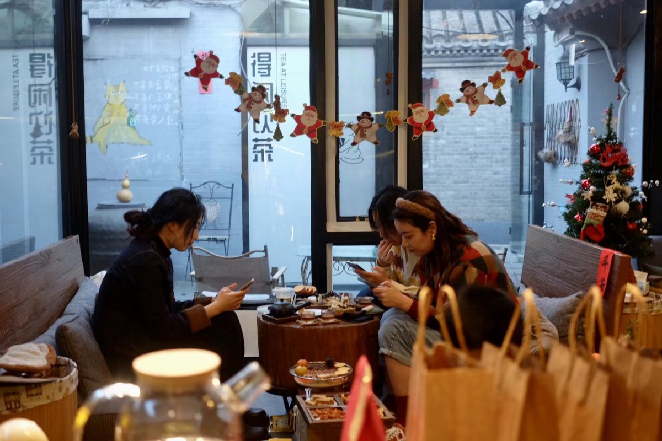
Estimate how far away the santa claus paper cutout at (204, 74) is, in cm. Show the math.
Endpoints: (199, 52), (223, 79)
True span ≈ 25.3 cm
Span in pixels = √((223 - 199)² + (79 - 52)²) = 36 px
Focal length ≈ 720 px
Depth = focal length × true span / span in pixels = 720 × 25.3 / 36 = 506.0 cm
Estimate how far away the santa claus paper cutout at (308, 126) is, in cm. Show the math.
Endpoints: (311, 105), (311, 142)
True span ≈ 26.4 cm
Span in pixels = 142 - 105 = 37 px
Depth = focal length × true span / span in pixels = 720 × 26.4 / 37 = 513.7 cm
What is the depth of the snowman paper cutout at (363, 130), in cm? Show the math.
Endpoints: (346, 126), (381, 126)
True span ≈ 24.4 cm
Span in pixels = 381 - 346 = 35 px
Depth = focal length × true span / span in pixels = 720 × 24.4 / 35 = 501.9 cm
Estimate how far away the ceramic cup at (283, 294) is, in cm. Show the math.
Endpoints: (272, 293), (295, 293)
True span ≈ 13.3 cm
Span in pixels = 295 - 272 = 23 px
Depth = focal length × true span / span in pixels = 720 × 13.3 / 23 = 416.3 cm
